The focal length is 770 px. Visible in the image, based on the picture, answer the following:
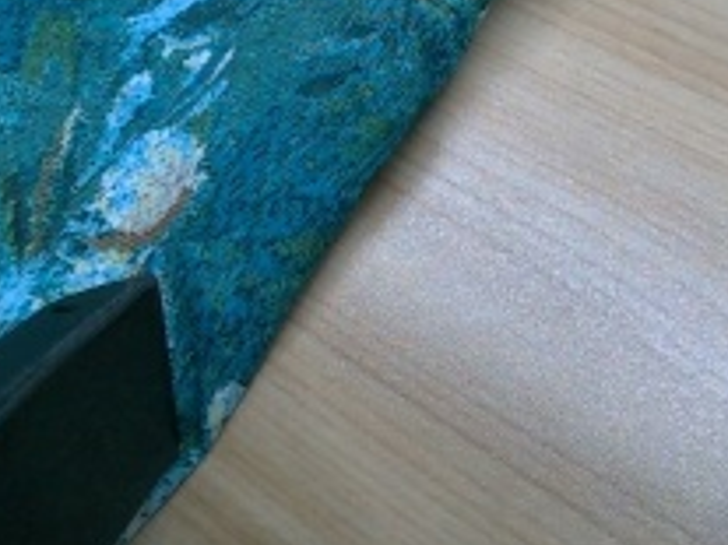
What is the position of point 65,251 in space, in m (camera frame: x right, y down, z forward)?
(-0.042, -0.003, 0.116)

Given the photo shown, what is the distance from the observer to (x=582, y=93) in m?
0.12

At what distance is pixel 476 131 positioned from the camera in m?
0.12

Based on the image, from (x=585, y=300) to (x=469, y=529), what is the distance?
0.03m

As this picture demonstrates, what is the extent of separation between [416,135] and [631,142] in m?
0.03

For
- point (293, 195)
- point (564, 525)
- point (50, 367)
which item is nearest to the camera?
point (50, 367)

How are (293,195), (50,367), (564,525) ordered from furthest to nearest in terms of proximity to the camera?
(293,195) → (564,525) → (50,367)

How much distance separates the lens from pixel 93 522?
0.238 feet

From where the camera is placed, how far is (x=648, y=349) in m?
0.10

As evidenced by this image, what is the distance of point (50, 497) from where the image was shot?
6.7cm

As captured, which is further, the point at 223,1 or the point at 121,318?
the point at 223,1

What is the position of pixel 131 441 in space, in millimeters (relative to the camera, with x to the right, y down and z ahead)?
(-22, 16, 79)

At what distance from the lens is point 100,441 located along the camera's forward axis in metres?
0.07

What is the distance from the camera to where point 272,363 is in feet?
0.34

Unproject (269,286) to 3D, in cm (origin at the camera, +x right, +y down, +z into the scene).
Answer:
(-1.2, 0.2, 10.8)

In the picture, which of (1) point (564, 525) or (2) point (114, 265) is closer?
(1) point (564, 525)

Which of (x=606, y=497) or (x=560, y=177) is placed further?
(x=560, y=177)

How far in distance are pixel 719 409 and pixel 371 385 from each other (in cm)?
4.5

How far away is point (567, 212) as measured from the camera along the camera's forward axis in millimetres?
109

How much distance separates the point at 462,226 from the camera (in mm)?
110

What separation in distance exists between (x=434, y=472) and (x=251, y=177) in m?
0.05

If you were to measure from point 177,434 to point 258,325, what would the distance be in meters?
0.02
